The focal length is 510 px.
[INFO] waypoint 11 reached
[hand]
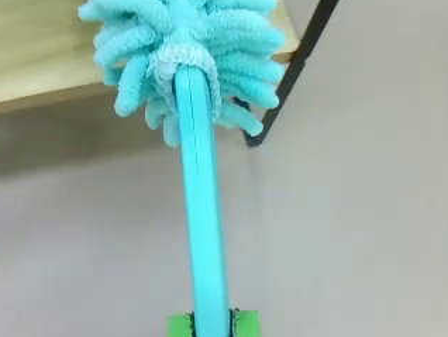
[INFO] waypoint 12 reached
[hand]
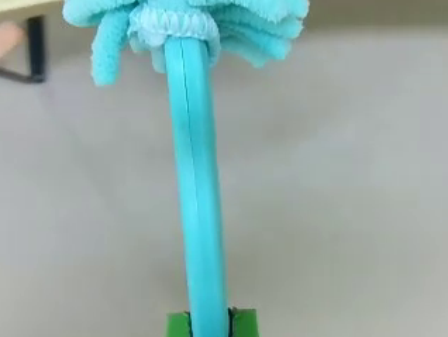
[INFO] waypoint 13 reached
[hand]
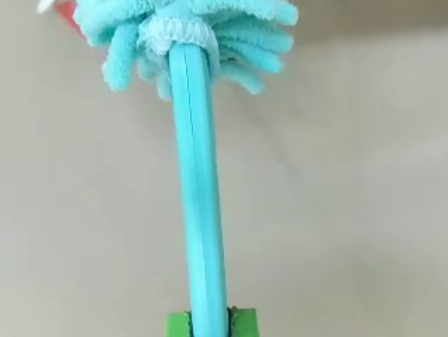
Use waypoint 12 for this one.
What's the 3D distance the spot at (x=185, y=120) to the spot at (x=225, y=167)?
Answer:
0.211 meters.
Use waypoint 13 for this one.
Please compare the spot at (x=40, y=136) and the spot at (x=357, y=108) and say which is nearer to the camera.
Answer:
The spot at (x=357, y=108).
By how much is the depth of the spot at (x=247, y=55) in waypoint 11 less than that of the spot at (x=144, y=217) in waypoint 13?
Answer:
0.251 meters.
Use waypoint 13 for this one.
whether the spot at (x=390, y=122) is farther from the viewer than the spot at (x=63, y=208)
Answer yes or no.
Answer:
No.
